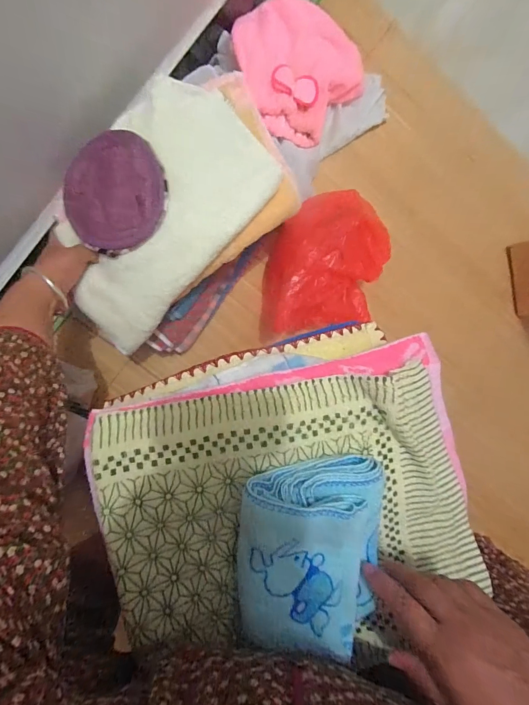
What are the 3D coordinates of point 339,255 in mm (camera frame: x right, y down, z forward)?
(115, -149, 498)

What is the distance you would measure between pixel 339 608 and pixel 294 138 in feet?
2.164

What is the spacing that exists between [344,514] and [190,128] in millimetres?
446

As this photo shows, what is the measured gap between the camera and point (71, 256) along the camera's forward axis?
0.413 meters

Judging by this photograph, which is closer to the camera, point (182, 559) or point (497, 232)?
point (182, 559)

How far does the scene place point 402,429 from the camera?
31.3cm

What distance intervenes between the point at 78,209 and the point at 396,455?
1.522 ft

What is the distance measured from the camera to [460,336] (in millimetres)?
719

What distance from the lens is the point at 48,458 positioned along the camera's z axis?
0.955 ft

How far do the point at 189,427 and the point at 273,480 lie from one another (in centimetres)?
8.9

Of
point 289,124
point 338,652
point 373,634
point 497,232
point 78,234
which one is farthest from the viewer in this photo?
point 497,232

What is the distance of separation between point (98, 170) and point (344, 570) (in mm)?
505

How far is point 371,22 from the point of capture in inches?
23.88

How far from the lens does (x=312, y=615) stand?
295 millimetres

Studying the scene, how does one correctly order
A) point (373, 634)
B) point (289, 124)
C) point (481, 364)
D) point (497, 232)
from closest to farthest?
point (373, 634), point (289, 124), point (497, 232), point (481, 364)

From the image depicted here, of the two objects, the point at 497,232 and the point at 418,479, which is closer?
the point at 418,479

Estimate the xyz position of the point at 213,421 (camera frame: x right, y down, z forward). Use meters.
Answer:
(-0.046, 0.063, 0.297)

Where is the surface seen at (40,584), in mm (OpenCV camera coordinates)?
(-152, 158, 222)

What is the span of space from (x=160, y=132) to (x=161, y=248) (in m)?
0.131

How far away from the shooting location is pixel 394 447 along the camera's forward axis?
0.331 m

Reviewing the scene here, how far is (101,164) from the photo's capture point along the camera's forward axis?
0.389 meters

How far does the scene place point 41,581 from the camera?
0.222 metres

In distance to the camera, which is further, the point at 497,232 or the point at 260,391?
the point at 497,232
